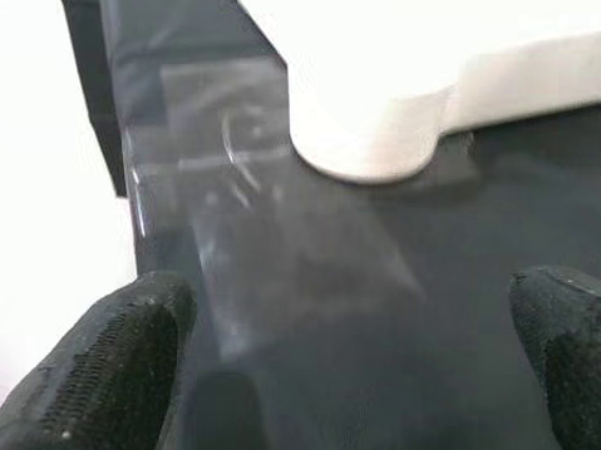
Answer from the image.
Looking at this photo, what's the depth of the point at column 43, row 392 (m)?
0.065 m
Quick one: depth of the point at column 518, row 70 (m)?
0.175 m
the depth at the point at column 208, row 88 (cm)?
21.3 cm
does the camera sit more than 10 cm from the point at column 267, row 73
Yes
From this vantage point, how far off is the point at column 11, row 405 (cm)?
6.4 cm
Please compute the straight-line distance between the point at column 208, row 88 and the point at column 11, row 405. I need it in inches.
6.7 in
